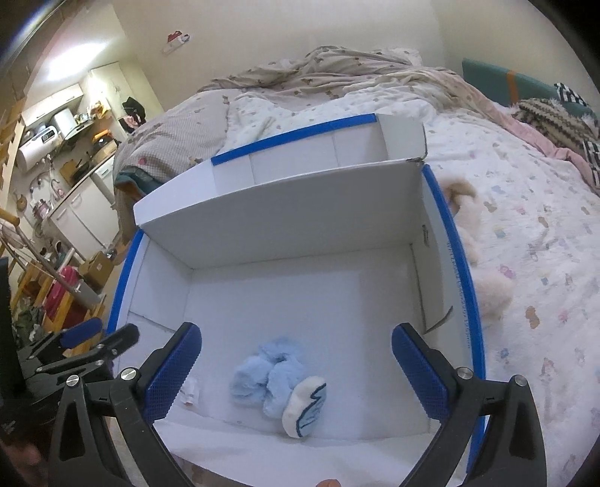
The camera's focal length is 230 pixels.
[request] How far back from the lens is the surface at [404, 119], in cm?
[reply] 20 centimeters.
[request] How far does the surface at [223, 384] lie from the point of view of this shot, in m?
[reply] 0.24 meters.
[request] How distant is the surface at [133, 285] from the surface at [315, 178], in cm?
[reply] 25 centimeters.
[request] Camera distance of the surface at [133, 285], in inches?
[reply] 9 inches.
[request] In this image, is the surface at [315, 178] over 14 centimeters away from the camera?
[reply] Yep.
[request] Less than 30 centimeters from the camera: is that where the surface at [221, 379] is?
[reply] Yep.
